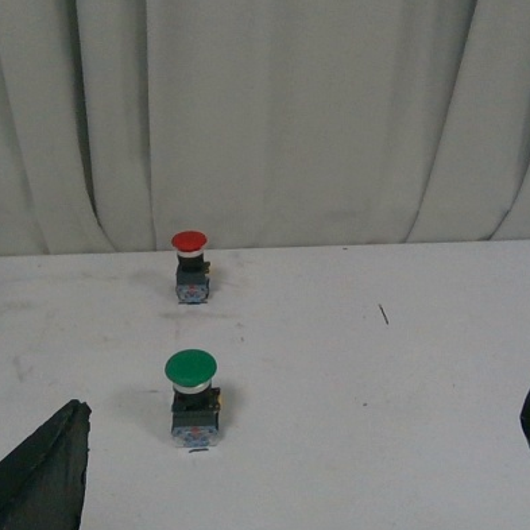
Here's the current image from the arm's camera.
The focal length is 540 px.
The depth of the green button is 40 cm.
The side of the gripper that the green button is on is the left.
